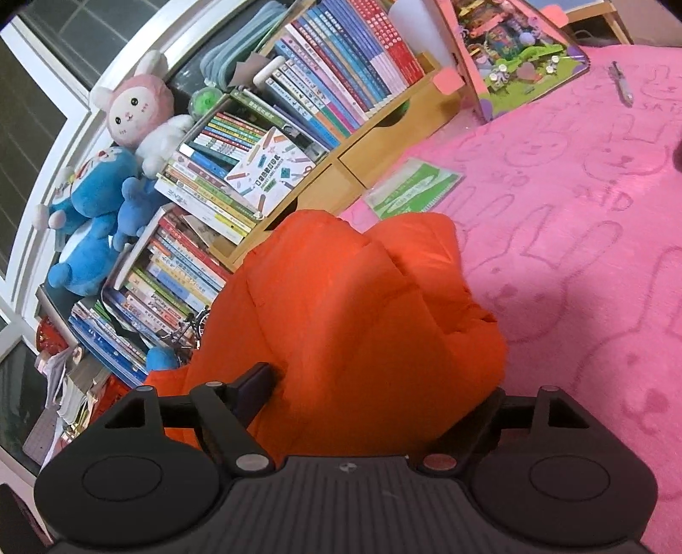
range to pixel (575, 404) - 2.8 inches
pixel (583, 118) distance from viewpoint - 7.6 inches
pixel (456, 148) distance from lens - 13.4 inches
